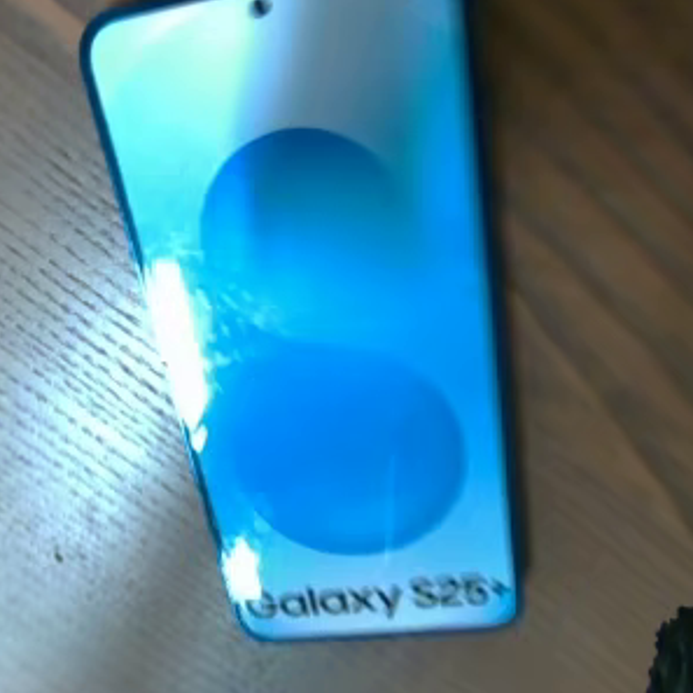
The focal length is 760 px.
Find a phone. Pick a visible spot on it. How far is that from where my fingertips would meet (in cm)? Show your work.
Where the fingertips would meet: pixel (289, 659), depth ≈ 9.5 cm
Phone: pixel (283, 87), depth ≈ 14.8 cm
Ahead = object depth − fingertip depth = 14.8 − 9.5 = 5.3 cm
Right of the fingertips ≈ -0.2 cm
Down from the fingertips ≈ -9.3 cm
Distance = √(ahead² + right² + down²) = √(5.3² + (-0.2)² + (-9.3)²) = 10.7 cm
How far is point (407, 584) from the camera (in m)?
0.194
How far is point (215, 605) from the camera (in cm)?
21.4
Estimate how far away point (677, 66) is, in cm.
14.8
